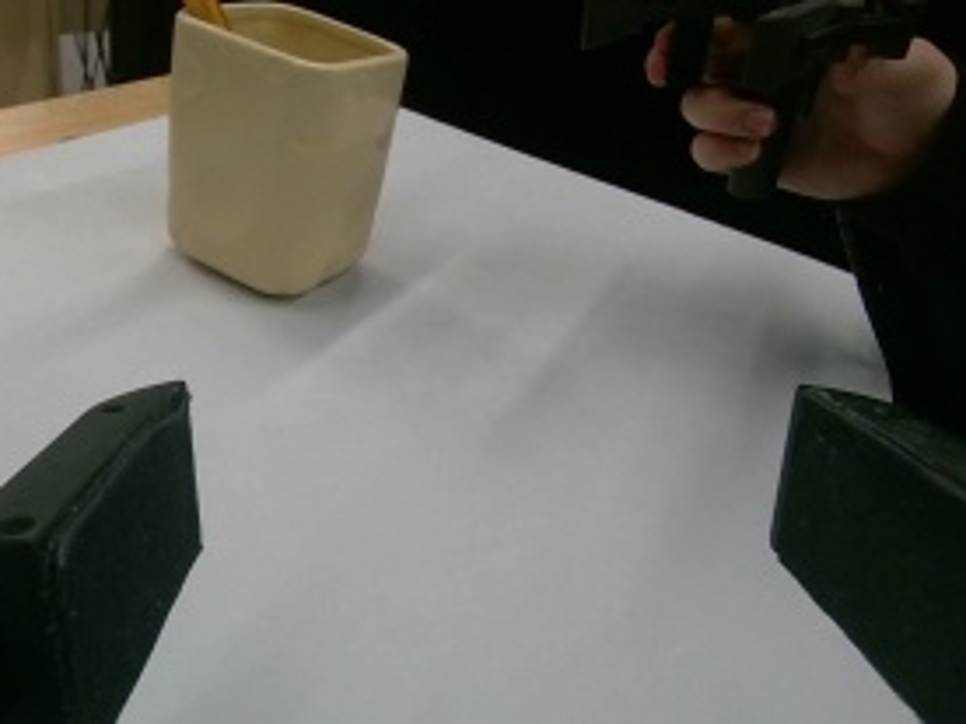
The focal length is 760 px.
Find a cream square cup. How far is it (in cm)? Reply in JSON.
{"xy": [288, 82], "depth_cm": 30.2}
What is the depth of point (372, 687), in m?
0.216
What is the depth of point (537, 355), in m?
0.380
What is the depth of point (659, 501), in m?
0.310
